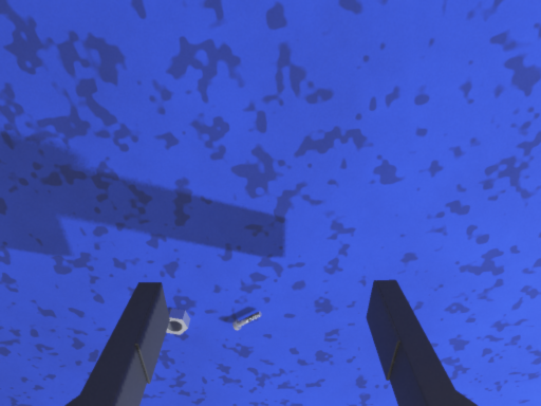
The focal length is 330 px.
From the bolt at 240,323, how far is the nut at 178,316, in centimeters? Return JSON.
Answer: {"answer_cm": 3.4}
From the spot at 340,131, how far is the spot at 315,47, in centimeters? Return JSON.
Answer: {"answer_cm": 3.3}
From the spot at 14,56, how far is the spot at 357,47, in centimeters? Return JSON.
Answer: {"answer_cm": 12.4}
From the spot at 408,131, how far is the spot at 258,316, in centimeters? Return JSON.
Answer: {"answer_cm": 12.1}
Estimate depth: the nut at 178,316. Use centimeters. Return JSON.
Answer: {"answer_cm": 18.2}
